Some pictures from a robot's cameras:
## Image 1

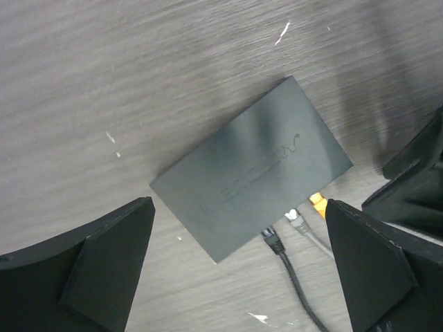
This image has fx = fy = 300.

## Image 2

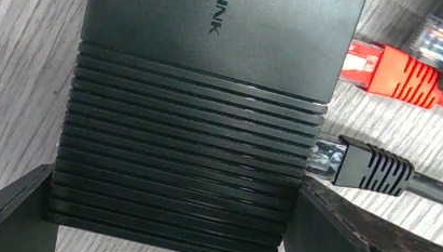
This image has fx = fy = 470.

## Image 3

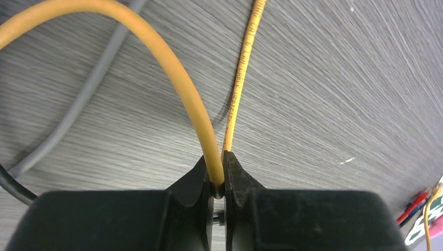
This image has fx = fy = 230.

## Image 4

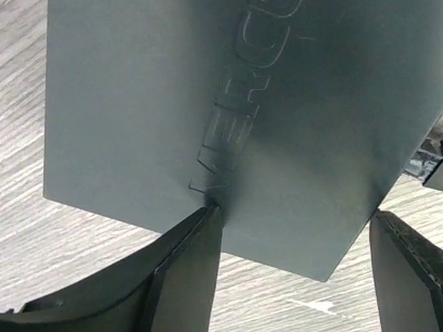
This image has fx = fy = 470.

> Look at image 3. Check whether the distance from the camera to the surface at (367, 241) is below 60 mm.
yes
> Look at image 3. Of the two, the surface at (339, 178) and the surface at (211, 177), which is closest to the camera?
the surface at (211, 177)
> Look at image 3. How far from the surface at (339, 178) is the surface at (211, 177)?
244 mm
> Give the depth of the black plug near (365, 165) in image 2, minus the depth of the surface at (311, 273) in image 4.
-25 mm
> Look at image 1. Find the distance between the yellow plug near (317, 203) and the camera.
282 mm
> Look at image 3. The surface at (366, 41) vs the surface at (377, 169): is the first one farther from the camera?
no
